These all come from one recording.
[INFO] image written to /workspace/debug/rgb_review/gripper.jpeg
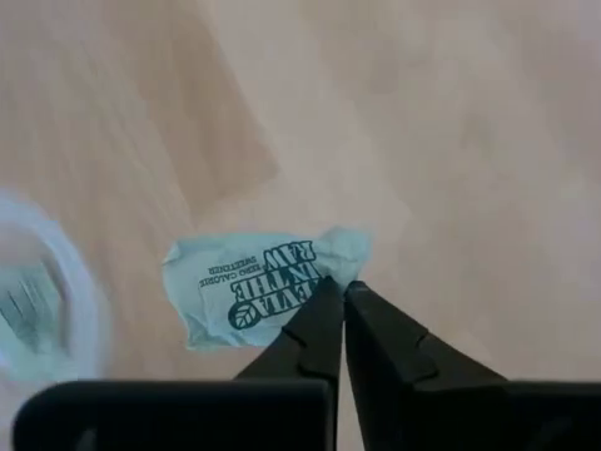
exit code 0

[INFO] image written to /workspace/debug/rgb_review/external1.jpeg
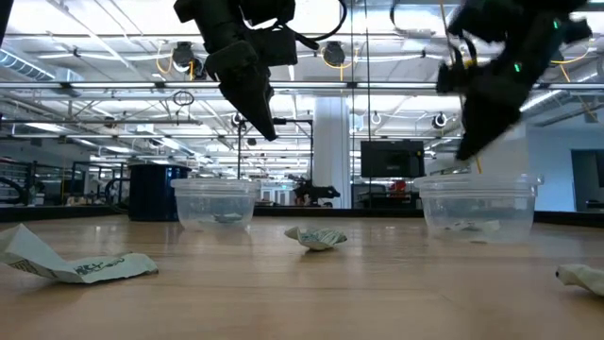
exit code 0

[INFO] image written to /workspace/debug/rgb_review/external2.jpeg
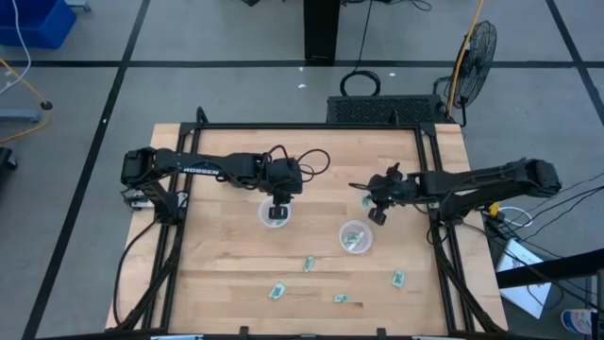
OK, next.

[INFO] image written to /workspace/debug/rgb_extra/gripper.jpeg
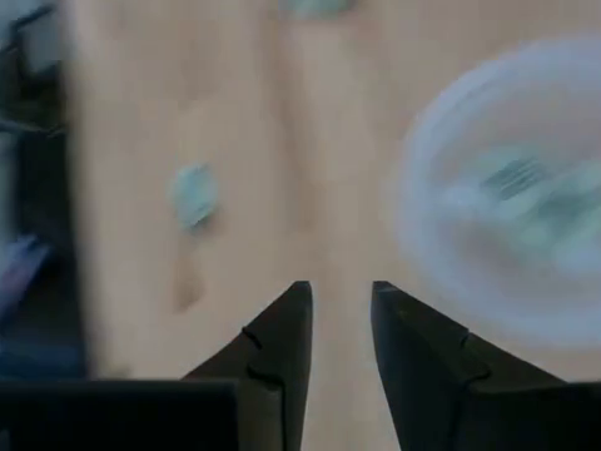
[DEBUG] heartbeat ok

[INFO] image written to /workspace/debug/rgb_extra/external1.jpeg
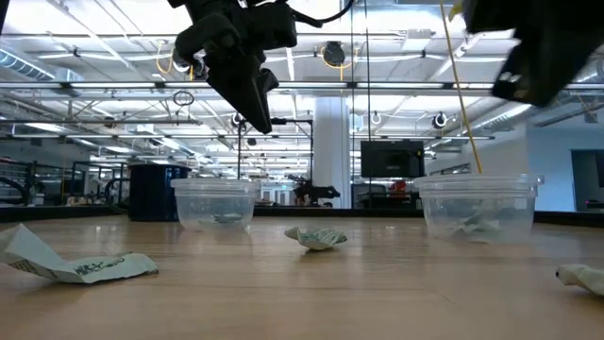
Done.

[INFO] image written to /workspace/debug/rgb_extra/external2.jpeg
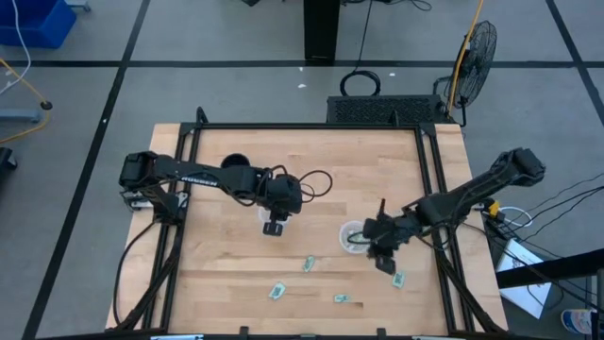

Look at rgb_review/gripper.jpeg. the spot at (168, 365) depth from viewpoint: 7.1 inches
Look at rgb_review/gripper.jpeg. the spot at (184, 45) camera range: 8.6 inches
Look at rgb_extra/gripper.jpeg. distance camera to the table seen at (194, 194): 10.1 inches
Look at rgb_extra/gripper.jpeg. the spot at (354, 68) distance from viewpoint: 8.9 inches
